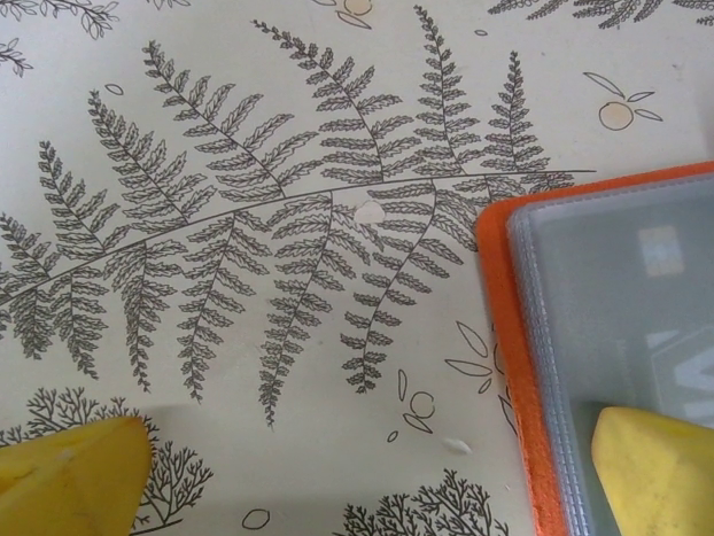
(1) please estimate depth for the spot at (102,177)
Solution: 11.4 centimeters
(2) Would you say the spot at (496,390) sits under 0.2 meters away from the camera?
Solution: yes
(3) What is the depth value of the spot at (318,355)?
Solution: 10.5 centimeters
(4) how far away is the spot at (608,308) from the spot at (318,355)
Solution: 6.7 centimeters
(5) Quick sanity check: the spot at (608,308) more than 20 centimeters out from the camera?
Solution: no
